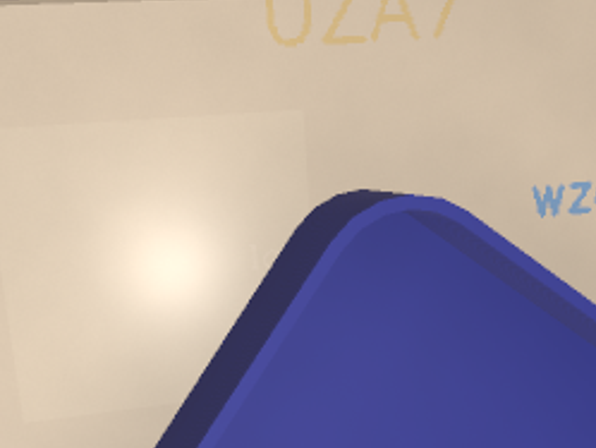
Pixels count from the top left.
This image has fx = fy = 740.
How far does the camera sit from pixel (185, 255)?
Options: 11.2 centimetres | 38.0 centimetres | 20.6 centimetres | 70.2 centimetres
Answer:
20.6 centimetres
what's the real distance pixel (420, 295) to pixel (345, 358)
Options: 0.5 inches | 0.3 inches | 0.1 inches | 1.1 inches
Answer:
1.1 inches
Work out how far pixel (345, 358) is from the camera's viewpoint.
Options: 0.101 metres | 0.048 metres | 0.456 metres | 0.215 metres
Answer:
0.215 metres
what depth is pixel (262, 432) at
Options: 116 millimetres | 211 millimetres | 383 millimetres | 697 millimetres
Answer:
211 millimetres
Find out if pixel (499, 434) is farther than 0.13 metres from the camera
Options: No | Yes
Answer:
Yes
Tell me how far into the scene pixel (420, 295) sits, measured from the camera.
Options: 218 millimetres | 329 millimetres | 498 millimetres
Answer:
218 millimetres
